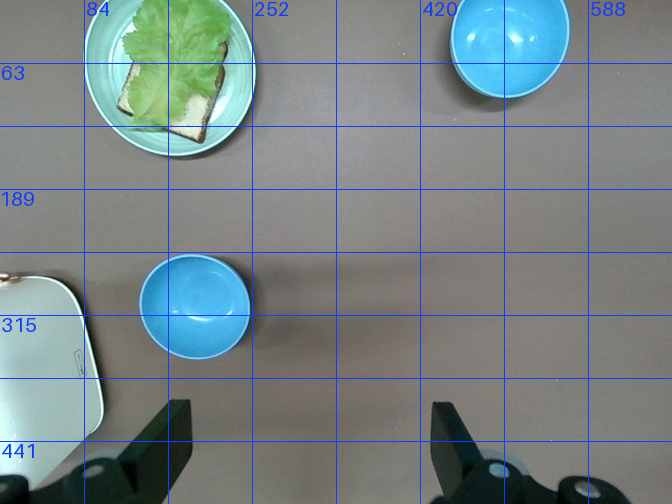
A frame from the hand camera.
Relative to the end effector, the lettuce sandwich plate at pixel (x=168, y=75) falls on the left.
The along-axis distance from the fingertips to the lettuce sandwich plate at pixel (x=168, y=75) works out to 12.7 inches.
